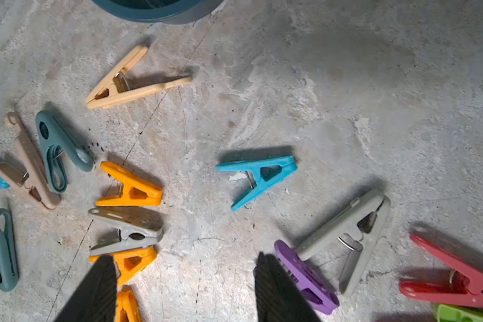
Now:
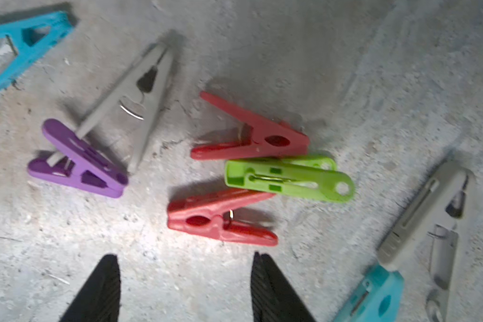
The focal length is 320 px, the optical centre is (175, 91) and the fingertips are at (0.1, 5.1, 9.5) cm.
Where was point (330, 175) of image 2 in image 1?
out of view
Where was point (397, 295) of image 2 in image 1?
out of view
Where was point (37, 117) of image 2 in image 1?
[259, 231]
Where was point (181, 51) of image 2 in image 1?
[391, 196]
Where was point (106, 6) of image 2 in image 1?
[323, 151]
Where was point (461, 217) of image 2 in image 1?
out of view
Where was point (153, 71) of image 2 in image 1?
[373, 215]
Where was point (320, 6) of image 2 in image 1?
out of view
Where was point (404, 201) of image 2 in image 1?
out of view
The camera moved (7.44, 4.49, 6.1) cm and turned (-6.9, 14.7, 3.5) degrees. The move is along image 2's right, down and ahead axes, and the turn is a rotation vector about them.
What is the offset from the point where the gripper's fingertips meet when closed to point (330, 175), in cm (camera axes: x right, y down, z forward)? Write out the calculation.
Same point in image 1: out of view, so can't triangulate
Depth: about 13.9 cm
Right of the camera: about 6.7 cm
Down from the camera: about 3.4 cm
Offset = (right, down, depth) - fingertips = (6.7, 3.4, 13.9) - (0.1, 5.1, 9.5) = (6.6, -1.7, 4.4) cm
Between the fingers? no
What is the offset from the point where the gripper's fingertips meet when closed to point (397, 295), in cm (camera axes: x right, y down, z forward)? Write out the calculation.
Same point in image 1: out of view, so can't triangulate
Depth: about 16.0 cm
Right of the camera: about 11.2 cm
Down from the camera: about 9.6 cm
Offset = (right, down, depth) - fingertips = (11.2, 9.6, 16.0) - (0.1, 5.1, 9.5) = (11.1, 4.5, 6.5) cm
Between the fingers? no
